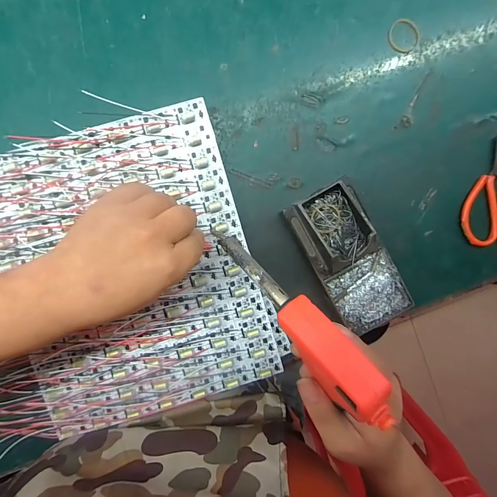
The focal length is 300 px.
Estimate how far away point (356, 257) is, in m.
0.290
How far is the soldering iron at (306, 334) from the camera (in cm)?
22.8
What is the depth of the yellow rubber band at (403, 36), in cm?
30.9
